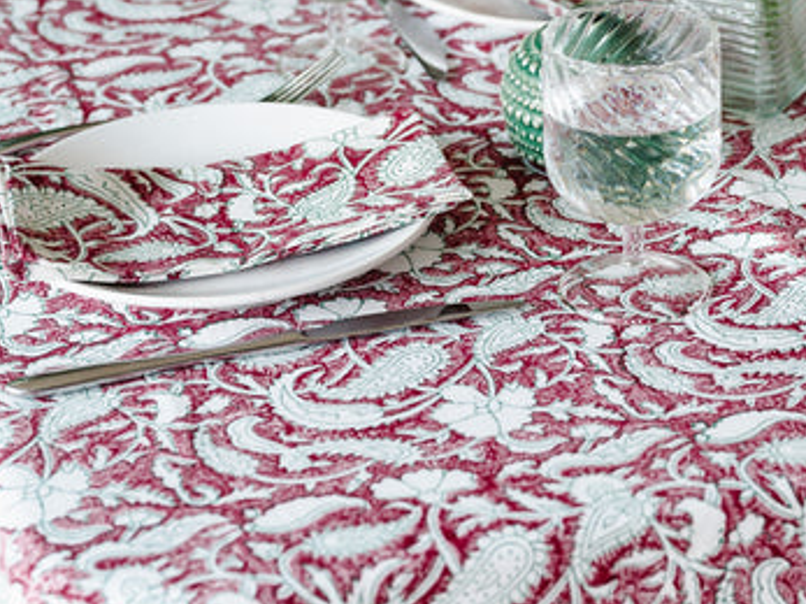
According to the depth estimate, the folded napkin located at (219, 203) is 4.2 ft from the camera.
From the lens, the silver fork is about 4.4 ft away.
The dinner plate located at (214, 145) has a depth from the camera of 4.3 ft.
